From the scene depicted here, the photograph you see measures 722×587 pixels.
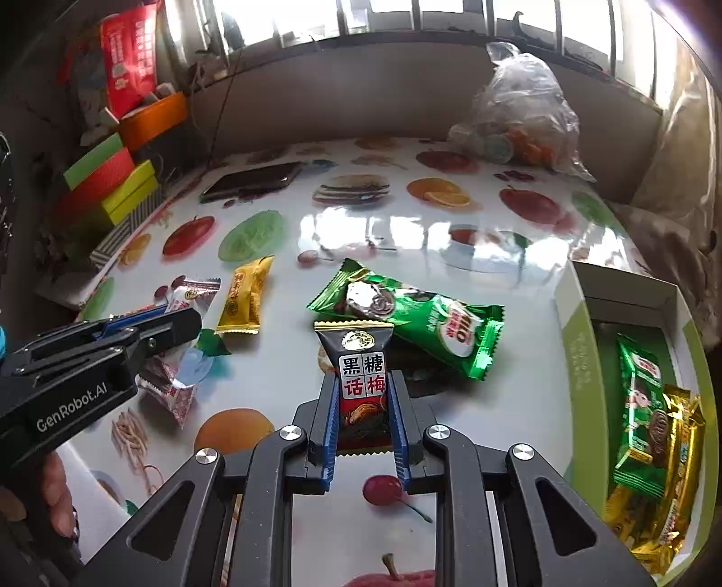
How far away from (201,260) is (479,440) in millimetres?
303

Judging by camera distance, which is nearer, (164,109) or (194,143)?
(164,109)

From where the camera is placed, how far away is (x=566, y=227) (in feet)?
0.77

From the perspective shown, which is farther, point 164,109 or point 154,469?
point 164,109

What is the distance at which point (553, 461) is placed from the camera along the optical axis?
0.370 feet

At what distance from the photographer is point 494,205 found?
26.9cm

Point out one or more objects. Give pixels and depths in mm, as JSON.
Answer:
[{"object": "black candy", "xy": [361, 384], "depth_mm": 111}, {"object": "green box", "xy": [582, 361], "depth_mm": 126}]

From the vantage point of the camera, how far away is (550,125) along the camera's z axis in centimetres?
24.9

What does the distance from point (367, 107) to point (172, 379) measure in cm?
52.9

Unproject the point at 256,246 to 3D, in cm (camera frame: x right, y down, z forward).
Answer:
(-10.5, -6.2, 26.4)

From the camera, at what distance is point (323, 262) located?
23.5 cm

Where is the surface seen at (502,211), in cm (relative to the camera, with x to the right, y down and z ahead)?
(15.3, -10.4, 26.0)

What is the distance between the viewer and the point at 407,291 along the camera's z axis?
18.7 cm

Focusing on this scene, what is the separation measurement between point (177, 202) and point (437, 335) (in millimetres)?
490

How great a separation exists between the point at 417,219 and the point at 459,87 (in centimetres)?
34.6

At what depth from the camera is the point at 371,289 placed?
0.19 metres

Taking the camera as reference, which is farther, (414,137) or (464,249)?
(414,137)

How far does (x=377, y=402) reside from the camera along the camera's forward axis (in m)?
0.11
